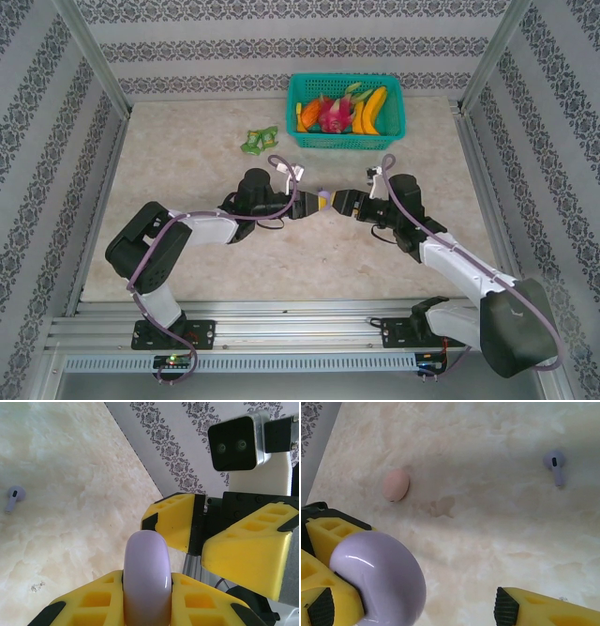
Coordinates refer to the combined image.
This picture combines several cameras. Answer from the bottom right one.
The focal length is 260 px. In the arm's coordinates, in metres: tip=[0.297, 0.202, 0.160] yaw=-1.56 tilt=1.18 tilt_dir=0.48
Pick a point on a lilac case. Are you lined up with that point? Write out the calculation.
Lilac case: pixel (379, 582)
Going straight down, the gripper lands at: (571, 623)
Error right in the picture ≈ -0.016 m
Error up in the picture ≈ 0.009 m
Picture right, in the arm's axes = (cos(yaw), sin(yaw)) = (cos(-1.56), sin(-1.56)) = (0.011, -1.000)
Picture up, in the arm's axes = (-sin(yaw), cos(yaw)) = (1.000, 0.011)
Move = error right · picture right + error up · picture up = -0.016 · (0.011, -1.000) + 0.009 · (1.000, 0.011) = (0.009, 0.016) m
New position = tip + move = (0.297, 0.202) + (0.009, 0.016) = (0.306, 0.218) m
Length of the move = √(0.009² + 0.016²) = 0.018 m
Lined up (within 0.02 m)? 0.018 < 0.02, so yes
